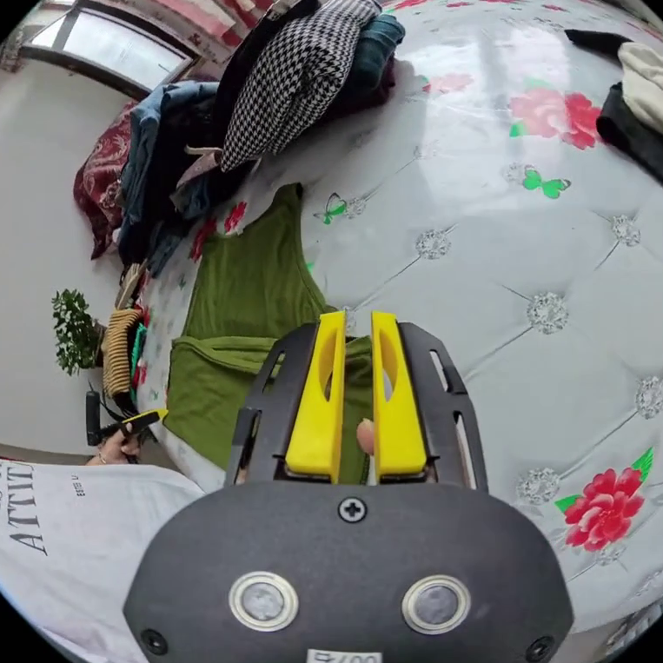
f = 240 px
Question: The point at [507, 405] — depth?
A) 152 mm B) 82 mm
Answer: A

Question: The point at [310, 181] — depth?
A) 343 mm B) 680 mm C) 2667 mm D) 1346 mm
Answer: A

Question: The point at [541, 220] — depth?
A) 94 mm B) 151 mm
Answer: B

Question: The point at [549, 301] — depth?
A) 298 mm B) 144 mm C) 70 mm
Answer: B

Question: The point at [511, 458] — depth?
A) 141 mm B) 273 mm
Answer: A

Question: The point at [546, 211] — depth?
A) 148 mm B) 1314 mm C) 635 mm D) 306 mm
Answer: A

